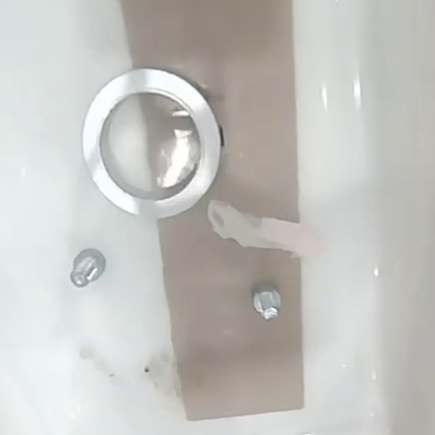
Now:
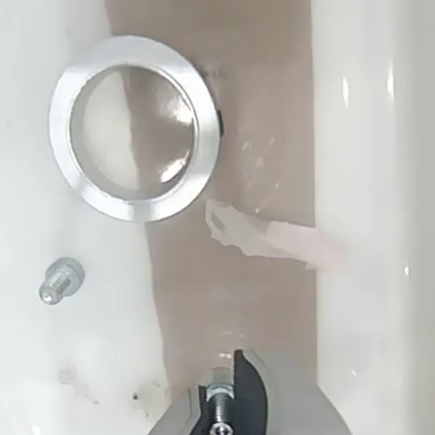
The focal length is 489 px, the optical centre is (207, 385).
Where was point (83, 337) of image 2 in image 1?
[103, 318]
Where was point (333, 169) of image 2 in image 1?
[314, 174]
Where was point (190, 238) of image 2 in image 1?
[195, 232]
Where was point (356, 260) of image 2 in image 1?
[334, 250]
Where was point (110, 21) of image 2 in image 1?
[131, 56]
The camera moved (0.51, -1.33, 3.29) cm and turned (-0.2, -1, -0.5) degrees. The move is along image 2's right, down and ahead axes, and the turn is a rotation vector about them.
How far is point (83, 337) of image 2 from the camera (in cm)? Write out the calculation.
In image 1: (103, 318)
Lens distortion: small
Corrected for the turn = (103, 318) rotated by (0.2, 1, 0.5) degrees = (112, 316)
Shift in x = 112 − 83 = 29 px
Pixels from centre = 112 − 207 = -95 px
Depth = (focal length × move right − pixels from centre × move ahead) ÷ shift = (489 × 0.51 − (-95) × 3.29) ÷ 29 = (249.39 − (-312.55)) ÷ 29 = 561.94 ÷ 29 = 19.4 cm
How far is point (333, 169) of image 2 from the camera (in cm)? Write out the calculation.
In image 1: (314, 174)
Lens distortion: small
Corrected for the turn = (314, 174) rotated by (0.2, 1, 0.5) degrees = (325, 172)
Shift in x = 325 − 333 = -8 px, too small to triangulate
Estimated depth ≈ 16.0 cm
